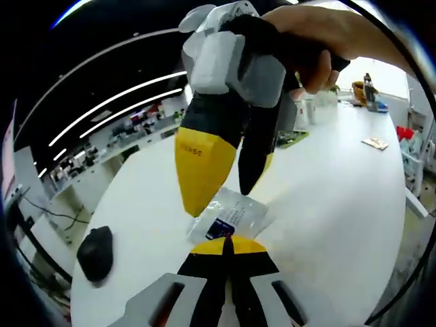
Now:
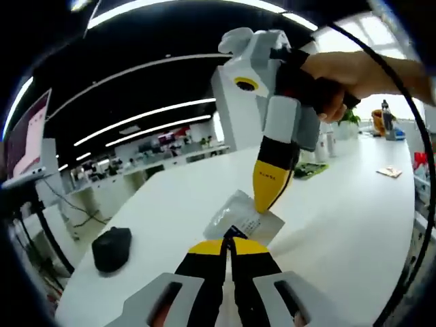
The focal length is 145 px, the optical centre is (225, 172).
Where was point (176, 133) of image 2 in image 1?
[148, 110]
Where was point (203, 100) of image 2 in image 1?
[173, 74]
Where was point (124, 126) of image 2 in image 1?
[95, 113]
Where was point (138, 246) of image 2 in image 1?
[120, 244]
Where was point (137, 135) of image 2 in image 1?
[110, 119]
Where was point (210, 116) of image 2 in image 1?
[182, 89]
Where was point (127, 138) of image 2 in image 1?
[100, 125]
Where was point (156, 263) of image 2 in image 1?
[140, 262]
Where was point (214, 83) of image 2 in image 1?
[184, 56]
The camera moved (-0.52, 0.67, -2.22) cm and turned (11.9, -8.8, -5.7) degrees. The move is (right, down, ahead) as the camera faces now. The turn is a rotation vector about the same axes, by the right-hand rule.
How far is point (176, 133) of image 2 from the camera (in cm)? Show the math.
In image 1: (148, 110)
Lens distortion: too large to triangulate
Depth ≈ 483.2 cm
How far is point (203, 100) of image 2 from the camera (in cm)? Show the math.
In image 1: (173, 74)
Lens distortion: too large to triangulate
Depth ≈ 435.9 cm
